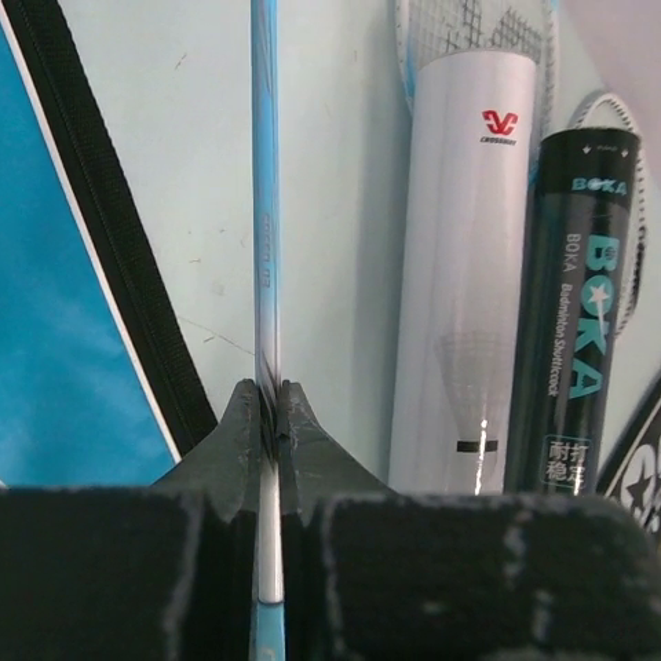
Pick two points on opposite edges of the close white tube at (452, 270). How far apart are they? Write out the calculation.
Physical size: about 6.1 cm
Opposite edges: (403, 267), (519, 276)
Size in the image = sqrt((519 - 403)^2 + (276 - 267)^2) = 116 px
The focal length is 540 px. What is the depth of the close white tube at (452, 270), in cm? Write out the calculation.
Distance = focal length * physical size / size in the image = 540 * 6.1 / 116 = 28.4 cm
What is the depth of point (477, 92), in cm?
27.5
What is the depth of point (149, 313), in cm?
23.2
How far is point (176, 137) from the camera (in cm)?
24.0
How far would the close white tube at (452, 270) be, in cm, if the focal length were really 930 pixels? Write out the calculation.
Distance = focal length * physical size / size in the image = 930 * 6.1 / 116 = 48.9 cm
